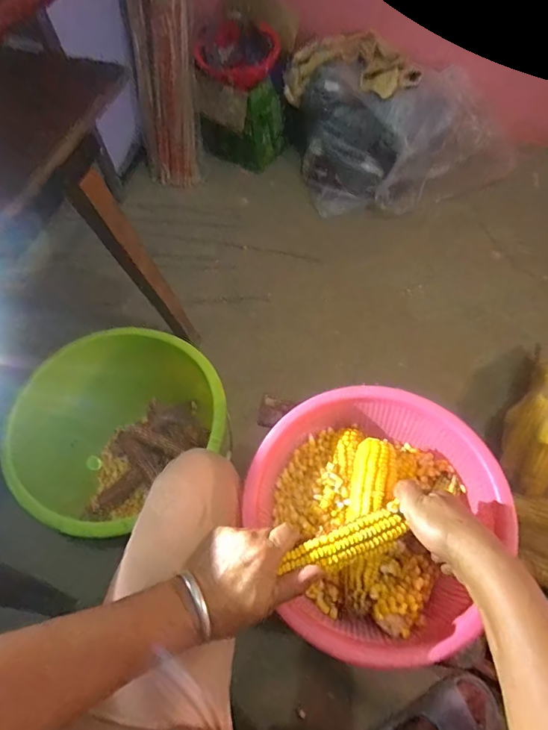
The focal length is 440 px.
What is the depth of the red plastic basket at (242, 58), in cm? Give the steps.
Edges: (193, 53), (280, 53)
Actual span ≈ 25.3 cm
Span in pixels = 280 - 193 = 87 px
Depth = focal length * actual span / span in pixels = 440 * 25.3 / 87 = 128.0 cm
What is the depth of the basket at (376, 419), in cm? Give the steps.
Edges: (374, 385), (374, 669)
Actual span ≈ 32.7 cm
Span in pixels = 669 - 385 = 284 px
Depth = focal length * actual span / span in pixels = 440 * 32.7 / 284 = 50.7 cm
